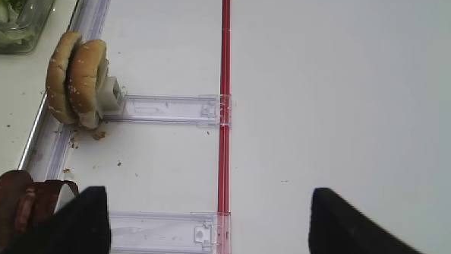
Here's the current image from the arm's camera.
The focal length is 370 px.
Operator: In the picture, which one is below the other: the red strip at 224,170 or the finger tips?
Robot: the finger tips
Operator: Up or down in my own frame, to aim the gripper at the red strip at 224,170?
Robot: down
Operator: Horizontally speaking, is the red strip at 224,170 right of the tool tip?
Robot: yes
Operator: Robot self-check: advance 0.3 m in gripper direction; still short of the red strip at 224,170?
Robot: no
